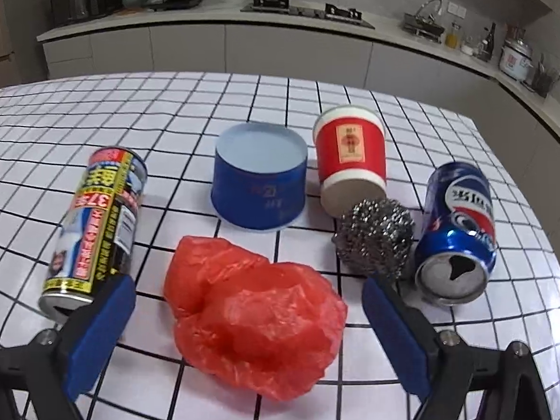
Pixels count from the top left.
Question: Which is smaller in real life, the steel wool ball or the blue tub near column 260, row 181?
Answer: steel wool ball

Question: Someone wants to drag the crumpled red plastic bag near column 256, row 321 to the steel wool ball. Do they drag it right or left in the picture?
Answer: right

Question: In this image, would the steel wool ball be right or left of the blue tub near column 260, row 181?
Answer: right

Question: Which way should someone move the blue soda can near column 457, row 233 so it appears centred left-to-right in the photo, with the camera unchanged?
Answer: left

